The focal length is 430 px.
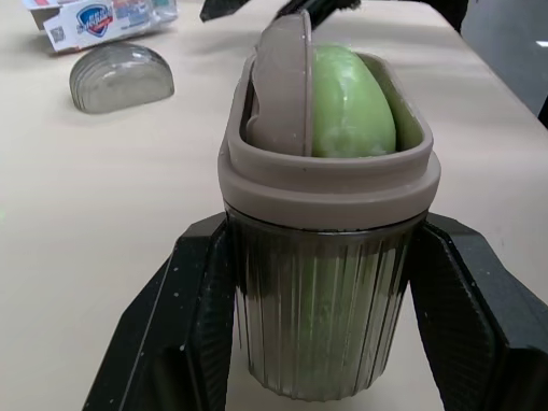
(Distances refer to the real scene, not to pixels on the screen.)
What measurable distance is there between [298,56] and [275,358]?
0.066 metres

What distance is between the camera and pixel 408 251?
0.086m

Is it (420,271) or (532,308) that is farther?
(420,271)

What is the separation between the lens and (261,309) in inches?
3.57

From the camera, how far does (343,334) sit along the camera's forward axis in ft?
0.286

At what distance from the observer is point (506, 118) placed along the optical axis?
0.277 metres

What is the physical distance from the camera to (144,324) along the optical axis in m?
0.065

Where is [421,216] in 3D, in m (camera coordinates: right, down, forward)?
(0.028, 0.002, 0.081)

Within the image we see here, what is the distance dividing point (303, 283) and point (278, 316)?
0.041 feet

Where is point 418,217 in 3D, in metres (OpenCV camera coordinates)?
(0.027, 0.002, 0.080)

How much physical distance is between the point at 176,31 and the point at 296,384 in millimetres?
371

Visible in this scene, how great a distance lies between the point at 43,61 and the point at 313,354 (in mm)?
344

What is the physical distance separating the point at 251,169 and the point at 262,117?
0.014 m

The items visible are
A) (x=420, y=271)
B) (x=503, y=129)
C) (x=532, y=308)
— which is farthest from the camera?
(x=503, y=129)

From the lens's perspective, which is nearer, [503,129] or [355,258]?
[355,258]

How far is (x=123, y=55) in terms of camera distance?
0.873ft

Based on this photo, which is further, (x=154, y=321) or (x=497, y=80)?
(x=497, y=80)

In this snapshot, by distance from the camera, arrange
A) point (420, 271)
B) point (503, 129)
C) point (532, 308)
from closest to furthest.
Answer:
point (532, 308) < point (420, 271) < point (503, 129)

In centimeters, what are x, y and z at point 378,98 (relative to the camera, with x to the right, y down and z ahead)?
(2.1, -2.2, 8.6)

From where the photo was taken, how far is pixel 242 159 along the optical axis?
73 millimetres

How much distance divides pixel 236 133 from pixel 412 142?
3.5cm

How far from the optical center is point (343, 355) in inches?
3.59

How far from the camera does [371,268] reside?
0.078 meters
